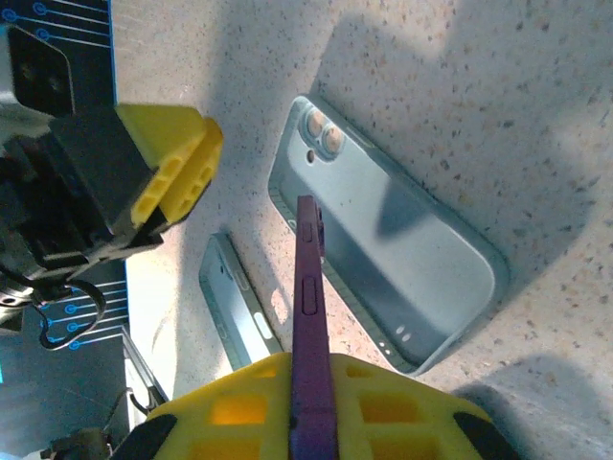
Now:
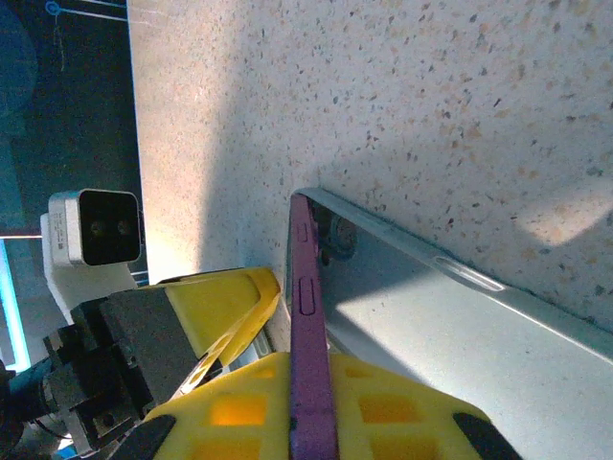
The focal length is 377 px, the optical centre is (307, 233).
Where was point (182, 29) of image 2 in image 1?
[169, 41]
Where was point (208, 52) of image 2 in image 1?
[193, 54]
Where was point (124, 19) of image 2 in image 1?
[109, 46]
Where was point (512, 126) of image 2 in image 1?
[402, 51]
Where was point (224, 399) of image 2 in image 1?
on the gripper
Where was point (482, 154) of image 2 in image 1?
[388, 74]
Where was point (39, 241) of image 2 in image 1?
hidden
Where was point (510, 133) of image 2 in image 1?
[402, 56]
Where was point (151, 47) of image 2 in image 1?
[137, 63]
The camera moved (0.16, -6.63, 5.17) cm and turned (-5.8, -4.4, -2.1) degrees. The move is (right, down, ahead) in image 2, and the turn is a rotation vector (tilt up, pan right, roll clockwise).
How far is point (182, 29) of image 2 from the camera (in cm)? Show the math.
In image 1: (169, 41)
Lens distortion: small
With the camera's turn undone = (169, 41) rotated by (5.8, 4.4, 2.1) degrees = (202, -9)
Shift in y = -9 - 29 = -38 px
Pixels from centre = -9 - 233 = -242 px
Depth = (focal length × move down - pixels from centre × move ahead) / shift = (377 × (-6.63) - (-242) × 5.17) / (-38) = (-2499.51 - (-1251.14)) / (-38) = -1248.37 / (-38) = 32.9 cm
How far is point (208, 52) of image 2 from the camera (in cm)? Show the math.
In image 1: (193, 54)
Lens distortion: small
With the camera's turn undone = (193, 54) rotated by (5.8, 4.4, 2.1) degrees = (226, 5)
Shift in y = 5 - 52 = -47 px
Pixels from centre = 5 - 233 = -228 px
Depth = (focal length × move down - pixels from centre × move ahead) / shift = (377 × (-6.63) - (-228) × 5.17) / (-47) = (-2499.51 - (-1178.76)) / (-47) = -1320.75 / (-47) = 28.1 cm
